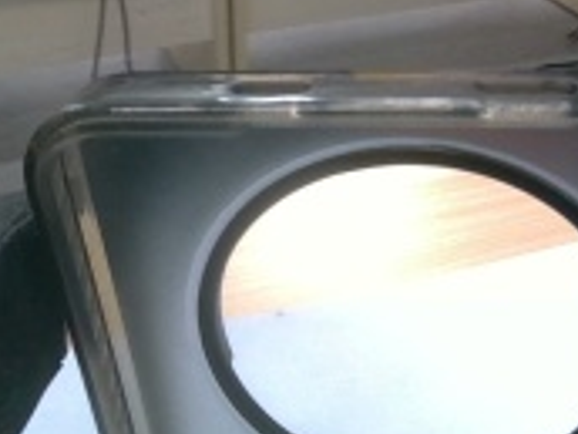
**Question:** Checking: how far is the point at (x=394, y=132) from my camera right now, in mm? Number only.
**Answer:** 72

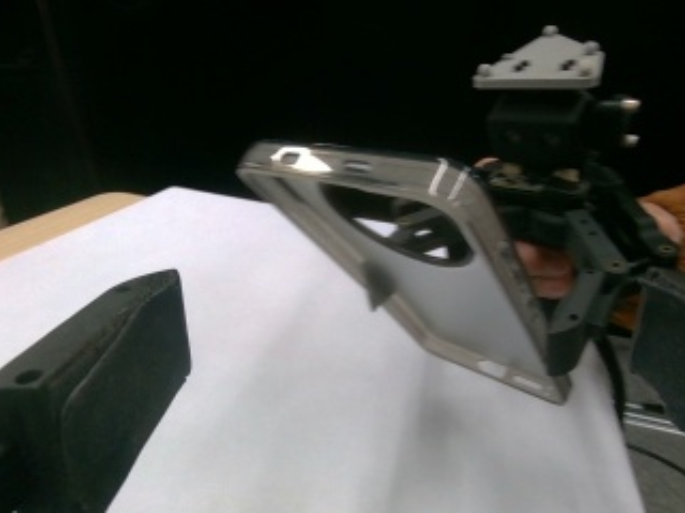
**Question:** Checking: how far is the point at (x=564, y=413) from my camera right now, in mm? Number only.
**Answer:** 284

